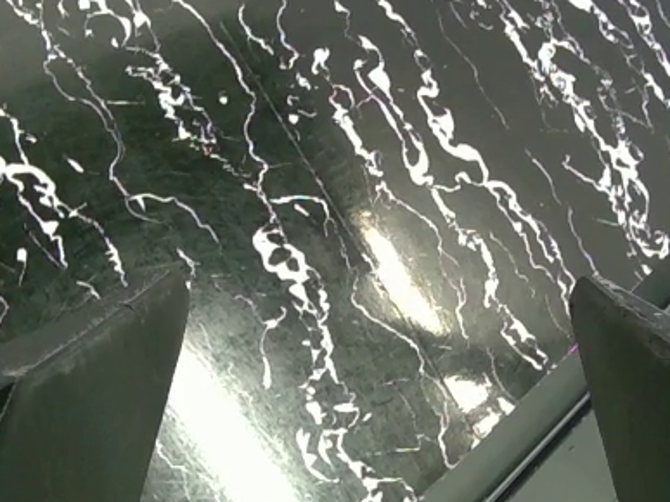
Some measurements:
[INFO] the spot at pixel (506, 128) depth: 535 mm.
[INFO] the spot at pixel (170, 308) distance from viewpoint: 144 mm.
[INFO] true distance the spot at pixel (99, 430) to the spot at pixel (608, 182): 538 mm.
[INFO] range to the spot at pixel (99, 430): 112 mm.
